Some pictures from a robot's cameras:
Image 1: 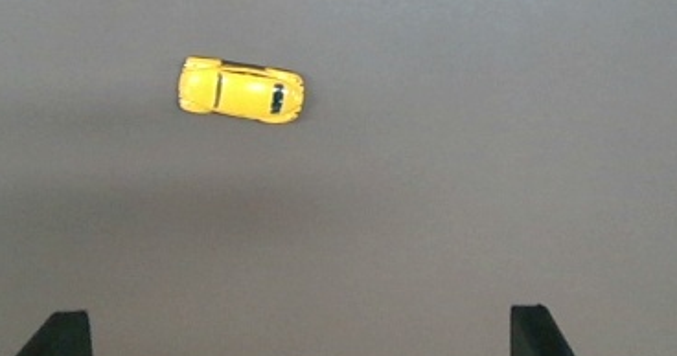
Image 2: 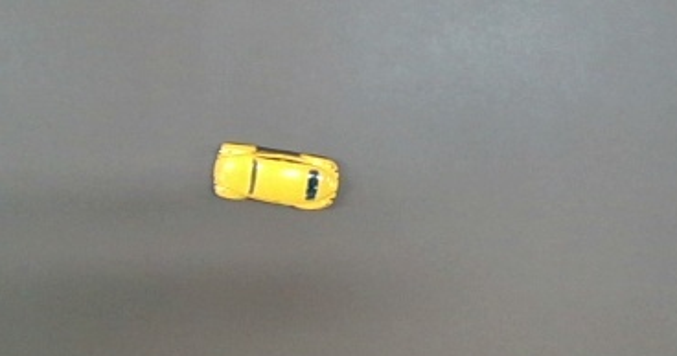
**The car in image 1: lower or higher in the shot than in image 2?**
higher

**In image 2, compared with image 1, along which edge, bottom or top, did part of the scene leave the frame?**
bottom

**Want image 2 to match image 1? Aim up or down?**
down

